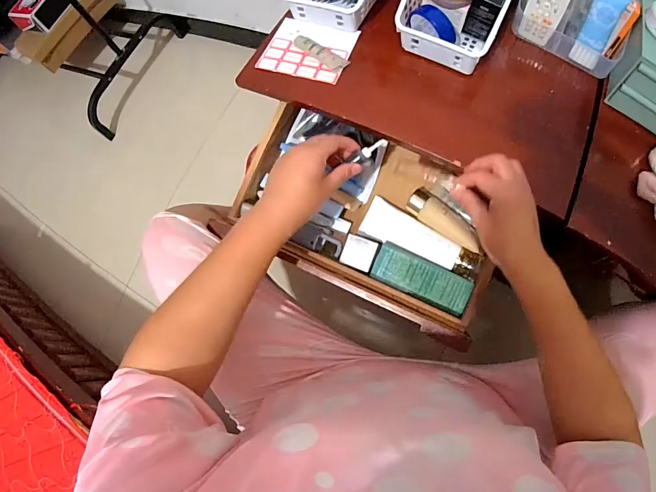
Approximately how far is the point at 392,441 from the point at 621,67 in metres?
0.586

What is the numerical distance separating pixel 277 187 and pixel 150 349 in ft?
0.684

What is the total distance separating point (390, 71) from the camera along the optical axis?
498mm

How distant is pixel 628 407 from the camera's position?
1.006 feet

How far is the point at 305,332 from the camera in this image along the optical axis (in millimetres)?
530

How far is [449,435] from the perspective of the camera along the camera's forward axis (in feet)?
0.918

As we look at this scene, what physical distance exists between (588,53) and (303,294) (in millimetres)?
789

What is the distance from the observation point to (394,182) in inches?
22.40

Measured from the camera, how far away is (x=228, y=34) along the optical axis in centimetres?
101.6

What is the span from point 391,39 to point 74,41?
115.2cm

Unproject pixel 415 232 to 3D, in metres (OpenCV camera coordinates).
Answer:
(0.121, -0.019, 0.552)

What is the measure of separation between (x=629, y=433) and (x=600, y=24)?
510mm

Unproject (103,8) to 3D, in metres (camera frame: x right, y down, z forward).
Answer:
(-0.753, -0.804, 1.030)

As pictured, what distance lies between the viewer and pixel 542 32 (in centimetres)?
45.7

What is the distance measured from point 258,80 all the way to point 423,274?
349mm

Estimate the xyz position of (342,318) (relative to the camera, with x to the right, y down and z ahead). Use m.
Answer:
(0.033, 0.166, 0.924)

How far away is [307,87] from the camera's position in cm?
50.8

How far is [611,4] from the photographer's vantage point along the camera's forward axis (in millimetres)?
367
